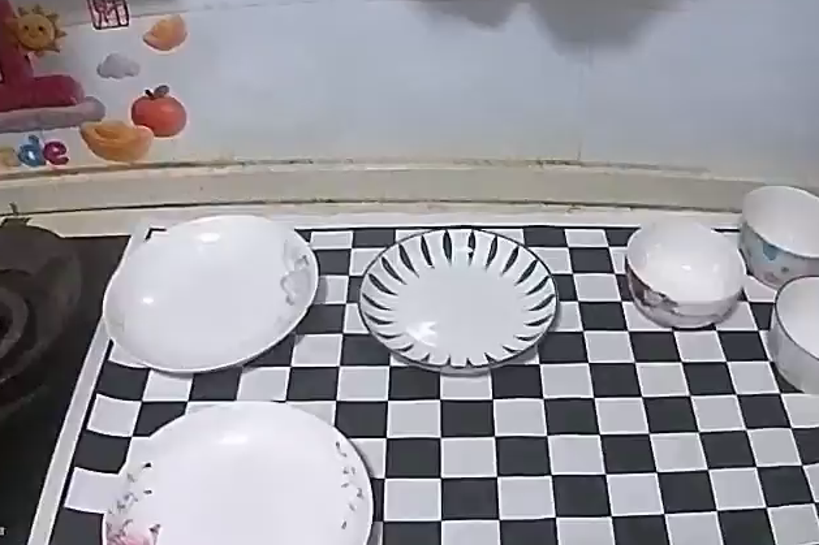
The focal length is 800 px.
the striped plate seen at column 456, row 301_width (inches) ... 7.4
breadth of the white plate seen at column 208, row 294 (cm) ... 21.7
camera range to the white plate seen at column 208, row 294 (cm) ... 77.0
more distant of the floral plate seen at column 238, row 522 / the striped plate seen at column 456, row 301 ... striped plate
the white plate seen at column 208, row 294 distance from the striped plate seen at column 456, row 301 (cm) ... 24.5
